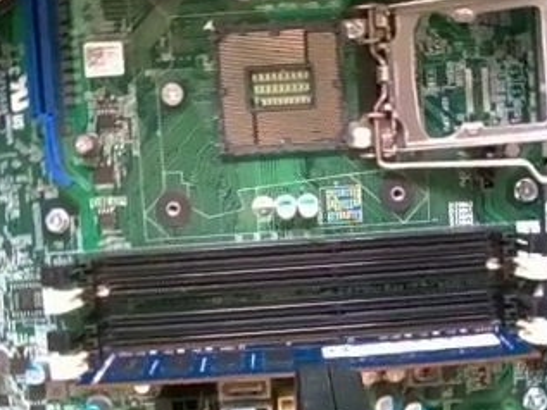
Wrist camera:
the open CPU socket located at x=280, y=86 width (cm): 4.0
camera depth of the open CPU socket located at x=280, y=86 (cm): 22.5
